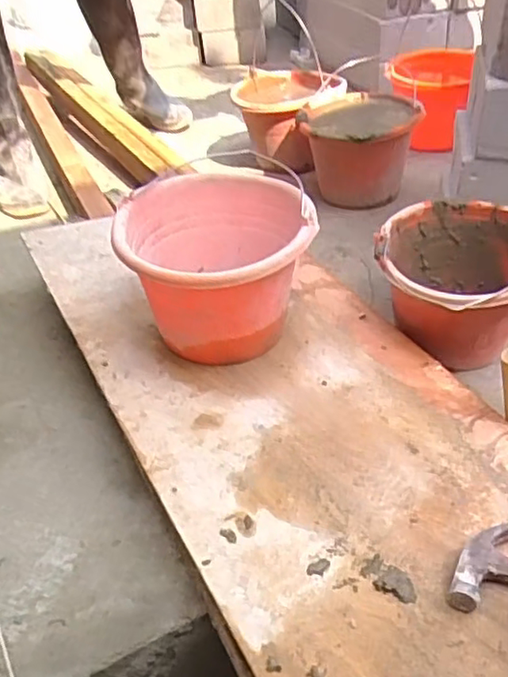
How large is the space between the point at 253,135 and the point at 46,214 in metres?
0.494

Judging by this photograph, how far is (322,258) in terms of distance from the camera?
112.5cm

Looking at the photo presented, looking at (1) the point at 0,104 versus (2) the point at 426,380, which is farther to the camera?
(1) the point at 0,104

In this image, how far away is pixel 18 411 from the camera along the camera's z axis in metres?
0.864

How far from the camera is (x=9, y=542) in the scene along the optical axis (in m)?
0.689

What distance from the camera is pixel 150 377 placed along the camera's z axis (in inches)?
29.65

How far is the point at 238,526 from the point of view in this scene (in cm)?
57.8

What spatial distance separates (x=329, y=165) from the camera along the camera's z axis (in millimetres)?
1231

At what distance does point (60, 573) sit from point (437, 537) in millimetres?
392

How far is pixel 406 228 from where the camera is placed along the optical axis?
91.4 cm

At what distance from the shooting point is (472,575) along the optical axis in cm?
50.5

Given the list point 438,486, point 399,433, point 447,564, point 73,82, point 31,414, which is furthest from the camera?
point 73,82

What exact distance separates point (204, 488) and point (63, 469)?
240 millimetres

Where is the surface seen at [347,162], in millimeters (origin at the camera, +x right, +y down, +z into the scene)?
(179, -330, 1212)

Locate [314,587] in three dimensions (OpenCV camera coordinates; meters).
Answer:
(0.052, 0.217, 0.524)

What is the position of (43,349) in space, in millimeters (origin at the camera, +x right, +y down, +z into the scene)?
(-323, 20, 979)

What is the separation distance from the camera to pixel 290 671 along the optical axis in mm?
468

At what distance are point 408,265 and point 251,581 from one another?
569 mm

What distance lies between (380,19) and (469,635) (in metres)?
1.733

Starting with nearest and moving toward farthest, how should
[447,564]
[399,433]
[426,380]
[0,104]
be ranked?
[447,564]
[399,433]
[426,380]
[0,104]

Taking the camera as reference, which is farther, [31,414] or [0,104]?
[0,104]

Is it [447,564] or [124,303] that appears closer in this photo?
[447,564]

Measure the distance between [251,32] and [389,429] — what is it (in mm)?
1931
